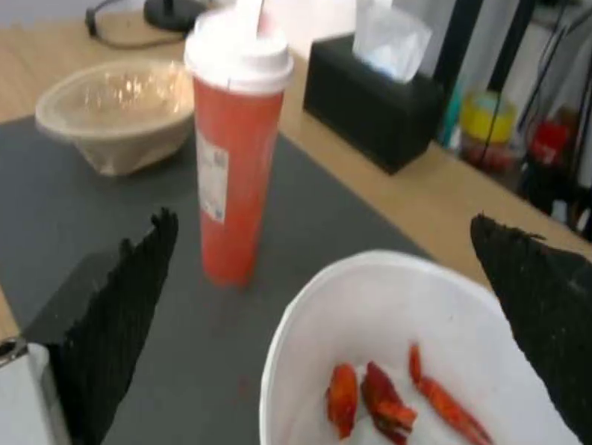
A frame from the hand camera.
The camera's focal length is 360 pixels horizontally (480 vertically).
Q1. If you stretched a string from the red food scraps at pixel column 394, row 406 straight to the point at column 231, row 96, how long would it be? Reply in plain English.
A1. As the crow flies, the red food scraps at pixel column 394, row 406 to the point at column 231, row 96 is 0.228 metres.

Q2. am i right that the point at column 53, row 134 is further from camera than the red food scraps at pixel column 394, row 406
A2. Yes.

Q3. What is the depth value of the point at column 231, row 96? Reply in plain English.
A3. In camera coordinates, the point at column 231, row 96 has a depth of 0.269 metres.

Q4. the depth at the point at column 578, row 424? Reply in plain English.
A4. The point at column 578, row 424 is at a depth of 0.084 metres.

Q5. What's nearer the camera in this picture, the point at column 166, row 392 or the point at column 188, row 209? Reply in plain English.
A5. For the point at column 166, row 392 versus the point at column 188, row 209, closer to the camera is the point at column 166, row 392.

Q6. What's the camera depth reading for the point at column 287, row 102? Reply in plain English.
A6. The distance between the lens and the point at column 287, row 102 is 0.672 metres.

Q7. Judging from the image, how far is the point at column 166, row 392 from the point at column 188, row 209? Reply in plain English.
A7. The point at column 166, row 392 and the point at column 188, row 209 sit about 0.188 metres from each other.

